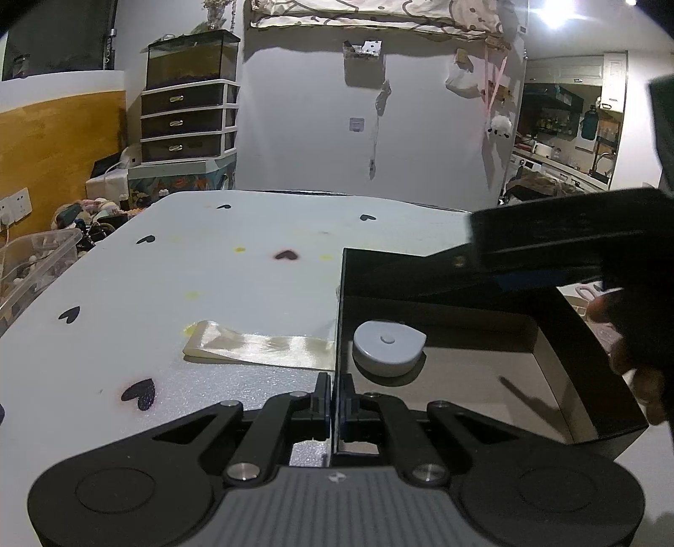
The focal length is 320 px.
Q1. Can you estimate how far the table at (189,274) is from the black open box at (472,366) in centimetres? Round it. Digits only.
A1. 31

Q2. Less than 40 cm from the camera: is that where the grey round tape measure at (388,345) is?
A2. yes

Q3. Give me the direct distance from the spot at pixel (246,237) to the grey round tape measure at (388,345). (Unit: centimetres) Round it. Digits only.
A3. 28

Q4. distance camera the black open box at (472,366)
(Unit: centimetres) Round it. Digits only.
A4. 25

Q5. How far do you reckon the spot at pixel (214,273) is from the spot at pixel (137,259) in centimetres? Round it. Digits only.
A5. 13

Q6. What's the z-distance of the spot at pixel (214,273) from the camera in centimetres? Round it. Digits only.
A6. 33

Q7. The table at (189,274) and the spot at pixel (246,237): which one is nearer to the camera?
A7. table at (189,274)

